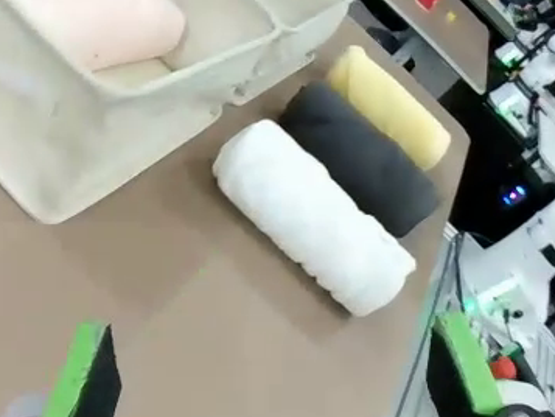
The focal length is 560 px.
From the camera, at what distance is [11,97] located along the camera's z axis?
0.364 meters

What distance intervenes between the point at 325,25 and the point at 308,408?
0.494 metres

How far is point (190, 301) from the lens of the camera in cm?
44.6

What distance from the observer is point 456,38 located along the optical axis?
2.092 meters

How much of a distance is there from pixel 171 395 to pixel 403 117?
0.553 meters

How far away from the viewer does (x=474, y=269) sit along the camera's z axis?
103.1 cm

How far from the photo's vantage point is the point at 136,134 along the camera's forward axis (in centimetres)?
41.0

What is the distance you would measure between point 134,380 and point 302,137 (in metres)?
0.367

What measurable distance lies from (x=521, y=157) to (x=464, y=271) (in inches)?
45.56

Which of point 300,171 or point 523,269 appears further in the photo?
point 523,269

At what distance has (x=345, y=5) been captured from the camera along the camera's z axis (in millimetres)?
741

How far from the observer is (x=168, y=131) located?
19.33 inches

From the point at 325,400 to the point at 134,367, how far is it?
17.6 centimetres

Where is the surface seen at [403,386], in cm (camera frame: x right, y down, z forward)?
(18.0, 25.6, 77.3)

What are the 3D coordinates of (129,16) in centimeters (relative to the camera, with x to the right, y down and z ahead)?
(-14.2, -18.4, 51.1)

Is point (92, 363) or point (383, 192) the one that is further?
point (383, 192)

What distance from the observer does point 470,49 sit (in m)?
2.133

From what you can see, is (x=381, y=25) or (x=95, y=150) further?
(x=381, y=25)

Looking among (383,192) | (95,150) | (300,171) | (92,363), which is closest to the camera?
(92,363)

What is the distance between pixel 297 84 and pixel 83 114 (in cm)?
46.8

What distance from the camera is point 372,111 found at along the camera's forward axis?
0.804 metres

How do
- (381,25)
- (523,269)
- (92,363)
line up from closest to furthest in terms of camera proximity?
1. (92,363)
2. (523,269)
3. (381,25)

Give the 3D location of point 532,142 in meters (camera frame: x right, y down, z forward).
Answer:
(0.958, -0.238, 1.966)
